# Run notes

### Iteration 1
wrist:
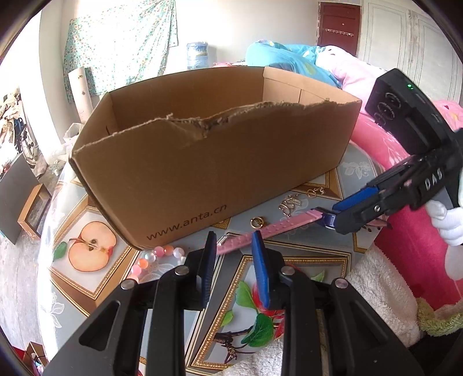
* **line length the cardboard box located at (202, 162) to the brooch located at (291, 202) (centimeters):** 12.4

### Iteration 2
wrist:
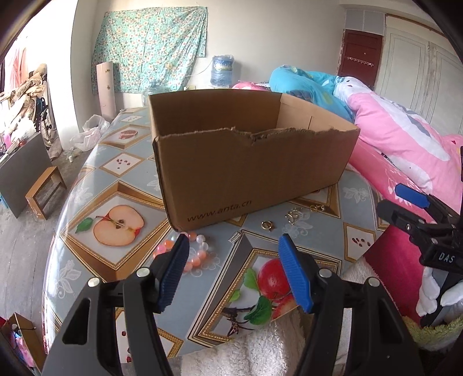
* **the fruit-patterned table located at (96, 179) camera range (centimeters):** 23.5
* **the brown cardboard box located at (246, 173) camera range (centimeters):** 17.1
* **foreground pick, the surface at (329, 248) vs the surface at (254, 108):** surface at (329, 248)

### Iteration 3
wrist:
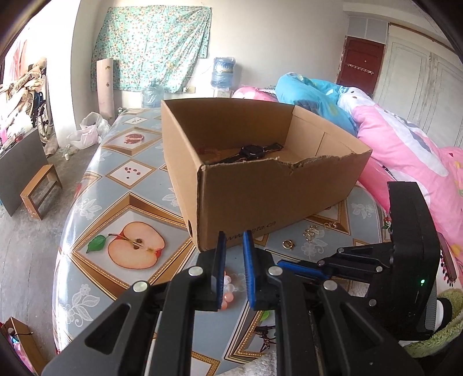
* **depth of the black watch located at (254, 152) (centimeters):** 34.2
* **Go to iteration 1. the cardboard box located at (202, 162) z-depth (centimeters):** 11.3
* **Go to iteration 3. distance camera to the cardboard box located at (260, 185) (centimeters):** 14.2
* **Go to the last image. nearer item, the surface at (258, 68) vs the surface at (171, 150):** surface at (171, 150)
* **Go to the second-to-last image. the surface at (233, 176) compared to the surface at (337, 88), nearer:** surface at (233, 176)
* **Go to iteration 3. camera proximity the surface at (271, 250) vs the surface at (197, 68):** surface at (271, 250)
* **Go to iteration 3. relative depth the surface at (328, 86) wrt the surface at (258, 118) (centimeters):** 41.9
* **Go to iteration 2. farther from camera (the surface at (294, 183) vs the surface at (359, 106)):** surface at (359, 106)
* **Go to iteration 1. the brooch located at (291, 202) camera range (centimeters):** 19.6
